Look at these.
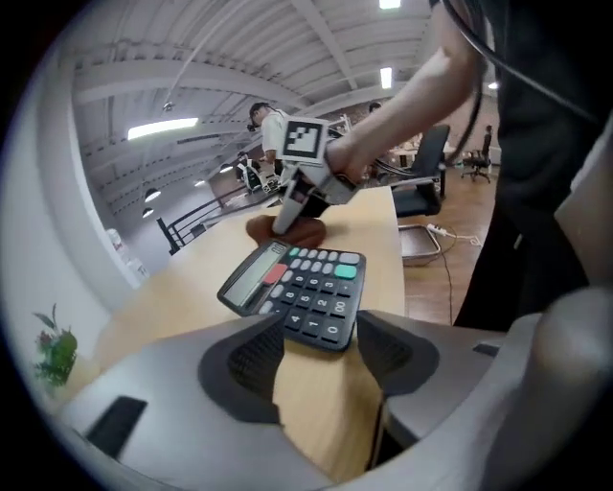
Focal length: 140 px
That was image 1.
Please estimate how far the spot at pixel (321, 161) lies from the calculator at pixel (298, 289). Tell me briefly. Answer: About 165 mm apart.
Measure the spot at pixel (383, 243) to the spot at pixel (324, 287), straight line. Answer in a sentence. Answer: They're about 128 mm apart.
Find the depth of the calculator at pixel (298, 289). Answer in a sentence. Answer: I'd say 149 mm.
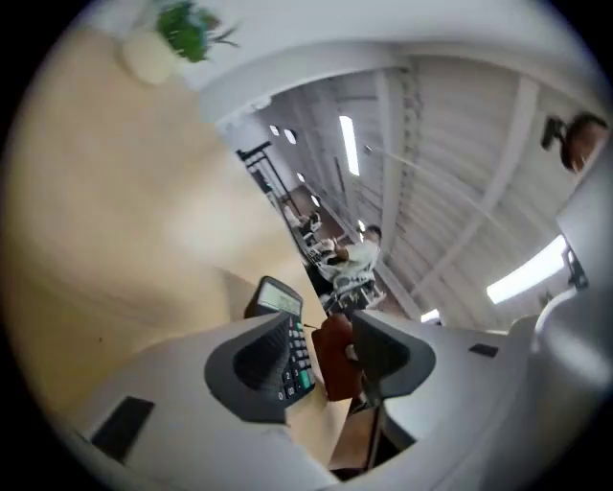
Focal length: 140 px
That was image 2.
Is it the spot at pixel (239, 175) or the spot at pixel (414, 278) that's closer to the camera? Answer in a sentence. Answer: The spot at pixel (239, 175) is nearer.
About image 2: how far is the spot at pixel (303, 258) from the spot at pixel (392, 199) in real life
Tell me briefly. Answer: Best guess: 2580 mm.
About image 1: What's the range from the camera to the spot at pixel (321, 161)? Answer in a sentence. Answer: That's 181 mm.
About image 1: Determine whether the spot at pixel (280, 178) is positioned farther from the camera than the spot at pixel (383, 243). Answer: yes
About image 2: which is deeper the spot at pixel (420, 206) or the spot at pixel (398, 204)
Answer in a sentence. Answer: The spot at pixel (398, 204) is deeper.
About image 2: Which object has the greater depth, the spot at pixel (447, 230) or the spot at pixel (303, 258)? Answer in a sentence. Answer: The farther one is the spot at pixel (447, 230).
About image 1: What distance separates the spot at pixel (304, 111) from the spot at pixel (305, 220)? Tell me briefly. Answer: Straight line: 5400 mm.
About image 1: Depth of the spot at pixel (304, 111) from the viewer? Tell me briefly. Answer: Roughly 3703 mm from the viewpoint.
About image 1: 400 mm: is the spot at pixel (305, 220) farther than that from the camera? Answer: no
